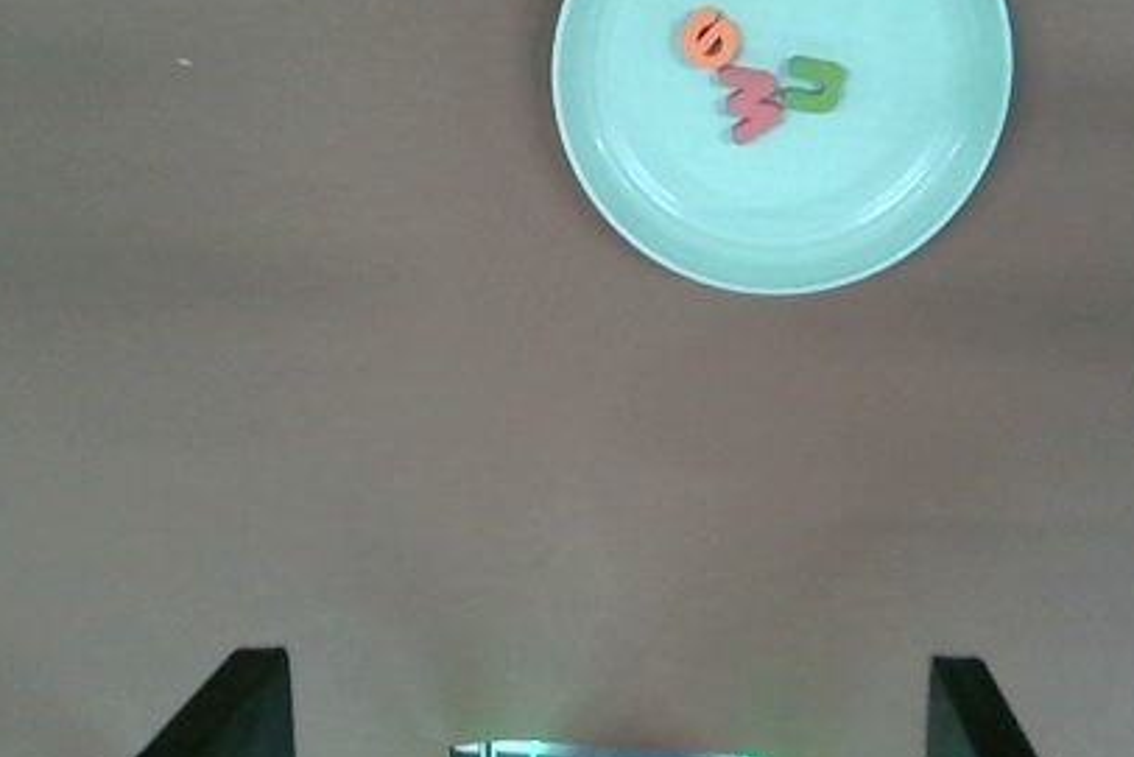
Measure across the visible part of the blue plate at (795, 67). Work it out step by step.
True size ≈ 19.6 cm
Edge pixels: (554, 67), (1009, 67)
Apparent size = 1009 - 554 = 455 px
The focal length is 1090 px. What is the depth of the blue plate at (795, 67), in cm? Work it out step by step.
Distance from the camera = focal length * true size / apparent size = 1090 * 19.6 / 455 = 47.0 cm
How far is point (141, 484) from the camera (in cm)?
59.3
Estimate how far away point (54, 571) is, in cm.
61.9
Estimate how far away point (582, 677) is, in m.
0.641
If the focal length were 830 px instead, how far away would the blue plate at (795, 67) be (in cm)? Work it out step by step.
Distance from the camera = focal length * true size / apparent size = 830 * 19.6 / 455 = 35.8 cm
